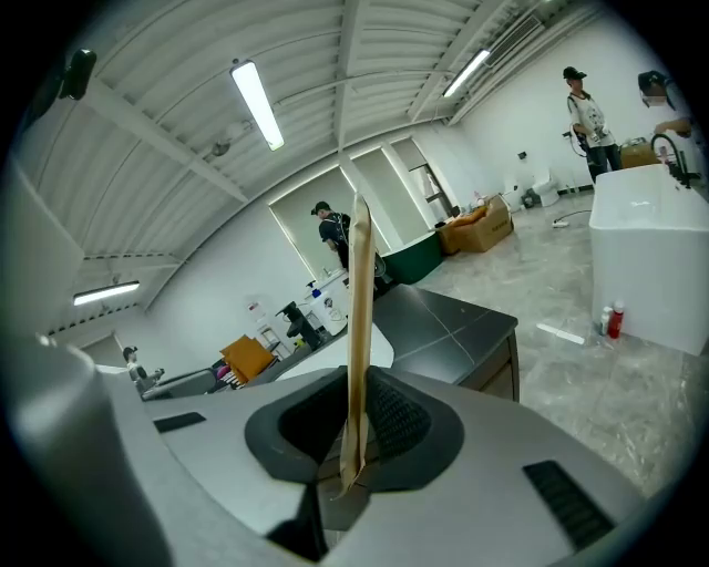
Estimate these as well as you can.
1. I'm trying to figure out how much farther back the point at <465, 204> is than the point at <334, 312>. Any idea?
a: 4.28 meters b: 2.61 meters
b
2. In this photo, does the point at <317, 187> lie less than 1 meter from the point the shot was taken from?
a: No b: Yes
a
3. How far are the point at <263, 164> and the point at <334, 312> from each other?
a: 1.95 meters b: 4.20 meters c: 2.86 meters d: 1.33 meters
c
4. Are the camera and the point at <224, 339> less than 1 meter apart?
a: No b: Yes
a
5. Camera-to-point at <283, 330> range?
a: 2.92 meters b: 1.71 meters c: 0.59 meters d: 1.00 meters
a
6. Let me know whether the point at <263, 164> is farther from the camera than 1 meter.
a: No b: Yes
b
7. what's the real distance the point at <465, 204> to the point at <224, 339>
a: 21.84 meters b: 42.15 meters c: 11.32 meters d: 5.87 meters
d
